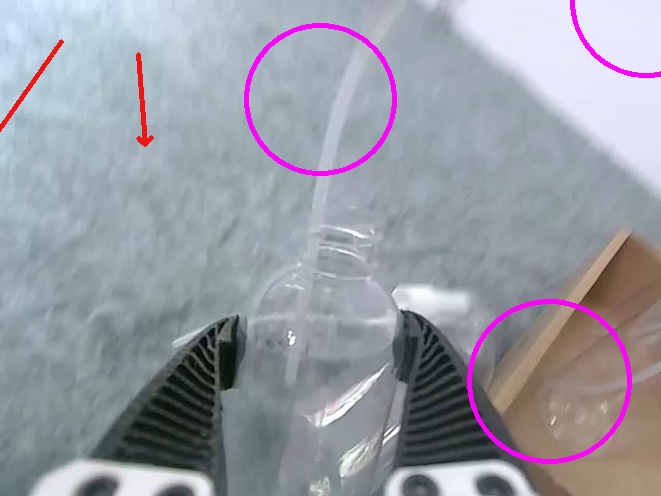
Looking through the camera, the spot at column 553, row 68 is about 0.416 m away.
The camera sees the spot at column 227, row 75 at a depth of 0.340 m.
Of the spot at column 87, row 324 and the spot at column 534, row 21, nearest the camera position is the spot at column 87, row 324.
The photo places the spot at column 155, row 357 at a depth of 0.202 m.
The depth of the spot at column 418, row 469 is 0.079 m.
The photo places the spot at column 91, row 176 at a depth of 0.255 m.
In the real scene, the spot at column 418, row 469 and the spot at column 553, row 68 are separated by 0.429 m, point to point.
